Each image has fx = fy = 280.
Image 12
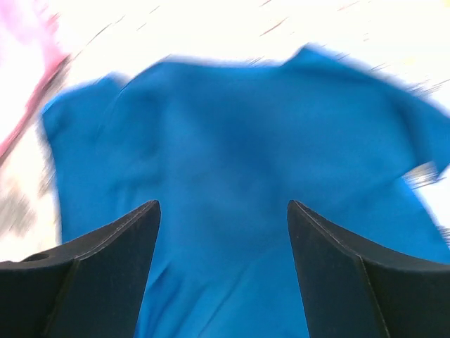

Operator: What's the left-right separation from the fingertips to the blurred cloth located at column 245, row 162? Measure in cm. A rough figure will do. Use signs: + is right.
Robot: 2
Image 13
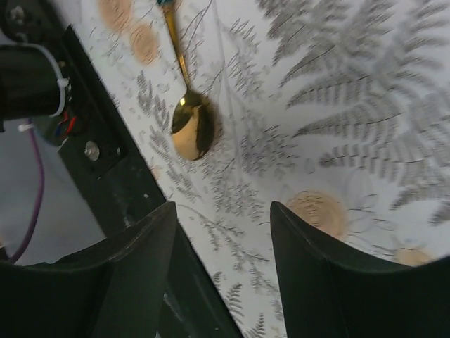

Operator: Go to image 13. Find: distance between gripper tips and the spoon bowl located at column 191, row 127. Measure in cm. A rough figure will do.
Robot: 7
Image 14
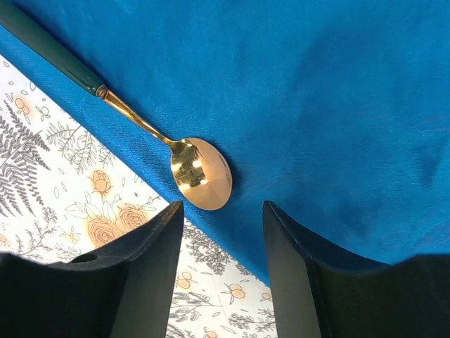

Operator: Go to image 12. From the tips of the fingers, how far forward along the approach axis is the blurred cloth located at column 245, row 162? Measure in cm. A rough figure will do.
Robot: 8
